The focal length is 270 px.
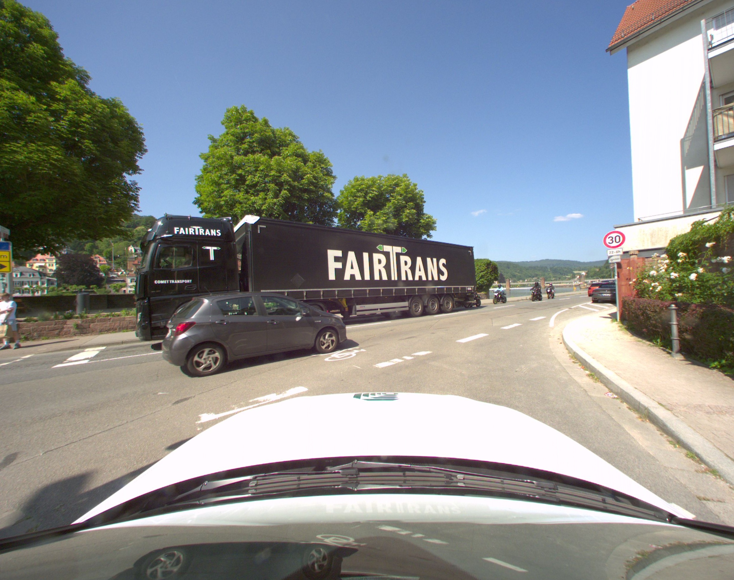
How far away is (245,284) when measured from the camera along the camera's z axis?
30.1 feet

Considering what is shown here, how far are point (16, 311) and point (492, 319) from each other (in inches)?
666

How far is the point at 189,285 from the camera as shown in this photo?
8.04 m

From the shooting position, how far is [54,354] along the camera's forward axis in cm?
795

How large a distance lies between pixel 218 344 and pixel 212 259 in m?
4.33

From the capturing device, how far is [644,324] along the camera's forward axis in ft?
20.0

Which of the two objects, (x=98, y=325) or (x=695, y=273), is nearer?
(x=695, y=273)

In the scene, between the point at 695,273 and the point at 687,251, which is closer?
the point at 695,273

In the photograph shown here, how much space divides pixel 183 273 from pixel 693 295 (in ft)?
41.0

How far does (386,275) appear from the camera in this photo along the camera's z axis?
12957 mm

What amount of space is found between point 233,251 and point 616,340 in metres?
10.6

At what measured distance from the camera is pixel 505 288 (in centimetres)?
2358

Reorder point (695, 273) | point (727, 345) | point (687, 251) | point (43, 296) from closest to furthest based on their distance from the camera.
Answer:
point (727, 345)
point (695, 273)
point (687, 251)
point (43, 296)

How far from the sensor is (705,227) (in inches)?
254

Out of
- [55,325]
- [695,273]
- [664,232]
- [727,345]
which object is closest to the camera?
[727,345]

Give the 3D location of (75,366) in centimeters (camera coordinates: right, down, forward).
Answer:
(-637, 166, 589)

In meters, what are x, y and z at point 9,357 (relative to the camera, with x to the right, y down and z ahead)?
(-10.38, 1.94, 7.86)

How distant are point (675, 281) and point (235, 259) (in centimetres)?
1158

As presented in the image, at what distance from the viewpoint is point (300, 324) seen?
20.2 ft

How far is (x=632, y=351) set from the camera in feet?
16.9

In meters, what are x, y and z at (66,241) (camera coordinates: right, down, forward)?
(-19.49, -2.93, 17.49)

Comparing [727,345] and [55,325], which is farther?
[55,325]

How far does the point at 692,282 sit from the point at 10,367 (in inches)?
605
